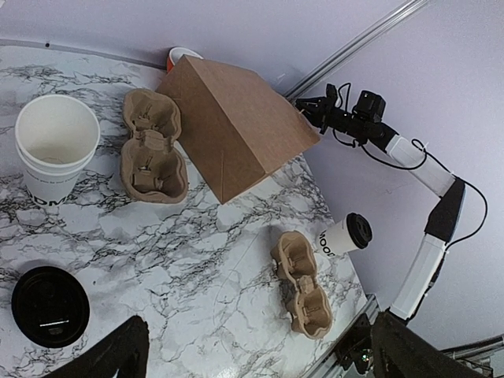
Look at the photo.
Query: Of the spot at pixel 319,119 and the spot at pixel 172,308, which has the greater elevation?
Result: The spot at pixel 319,119.
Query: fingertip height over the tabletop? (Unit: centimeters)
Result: 26.3 centimetres.
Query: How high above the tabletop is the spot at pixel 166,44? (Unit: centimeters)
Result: 4.8 centimetres.
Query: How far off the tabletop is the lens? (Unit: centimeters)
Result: 34.2 centimetres.
